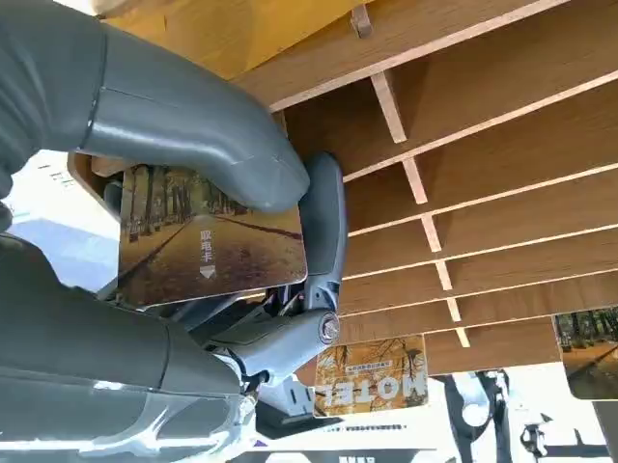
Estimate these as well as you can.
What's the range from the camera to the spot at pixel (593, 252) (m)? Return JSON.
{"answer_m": 0.165}
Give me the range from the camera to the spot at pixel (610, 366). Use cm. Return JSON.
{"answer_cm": 16.3}
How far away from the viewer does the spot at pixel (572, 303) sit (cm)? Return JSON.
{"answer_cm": 18.2}
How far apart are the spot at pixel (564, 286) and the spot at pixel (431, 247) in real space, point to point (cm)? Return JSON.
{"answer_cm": 7.1}
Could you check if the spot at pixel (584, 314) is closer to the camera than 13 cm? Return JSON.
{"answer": false}
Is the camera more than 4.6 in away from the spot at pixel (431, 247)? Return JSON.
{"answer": true}
